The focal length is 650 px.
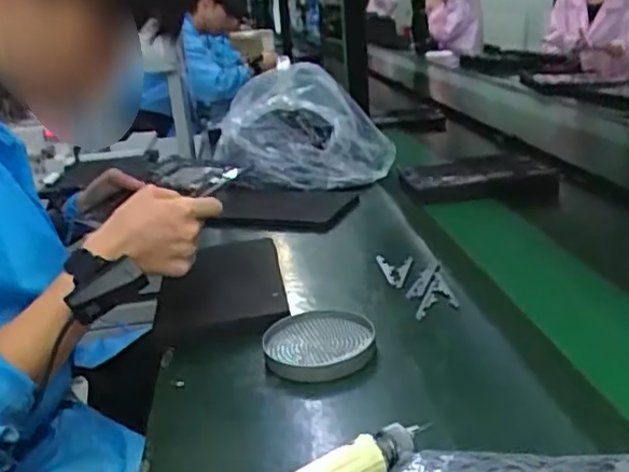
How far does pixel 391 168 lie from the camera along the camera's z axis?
1.292 meters

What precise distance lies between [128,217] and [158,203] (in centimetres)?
3.5

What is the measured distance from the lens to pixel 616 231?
3.978ft

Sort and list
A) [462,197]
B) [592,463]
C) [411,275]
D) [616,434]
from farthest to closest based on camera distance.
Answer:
1. [462,197]
2. [411,275]
3. [616,434]
4. [592,463]

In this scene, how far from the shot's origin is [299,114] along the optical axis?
1370 millimetres

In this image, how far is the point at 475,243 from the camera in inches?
40.67

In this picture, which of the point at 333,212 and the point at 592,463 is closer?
the point at 592,463

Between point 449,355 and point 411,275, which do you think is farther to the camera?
point 411,275

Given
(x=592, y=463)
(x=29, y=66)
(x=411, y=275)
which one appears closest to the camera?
(x=592, y=463)

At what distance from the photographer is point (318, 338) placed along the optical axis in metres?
0.684

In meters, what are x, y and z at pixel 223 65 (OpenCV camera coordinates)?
(-0.361, -0.677, 2.570)

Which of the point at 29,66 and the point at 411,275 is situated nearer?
the point at 29,66

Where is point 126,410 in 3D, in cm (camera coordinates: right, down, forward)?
(-24.1, 22.3, 83.1)

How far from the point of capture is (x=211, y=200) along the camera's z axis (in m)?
0.672

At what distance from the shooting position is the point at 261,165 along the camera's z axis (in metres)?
1.212

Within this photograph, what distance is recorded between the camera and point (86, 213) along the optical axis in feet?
2.814

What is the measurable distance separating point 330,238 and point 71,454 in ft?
1.590

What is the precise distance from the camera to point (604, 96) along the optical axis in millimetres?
1942

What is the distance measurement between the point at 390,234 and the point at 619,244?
1.829 feet

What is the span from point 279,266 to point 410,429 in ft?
1.344

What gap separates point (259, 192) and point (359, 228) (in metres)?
0.284

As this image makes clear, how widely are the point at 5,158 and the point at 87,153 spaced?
2.423 ft

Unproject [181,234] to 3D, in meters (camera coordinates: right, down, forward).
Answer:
(-0.133, -0.002, 0.649)
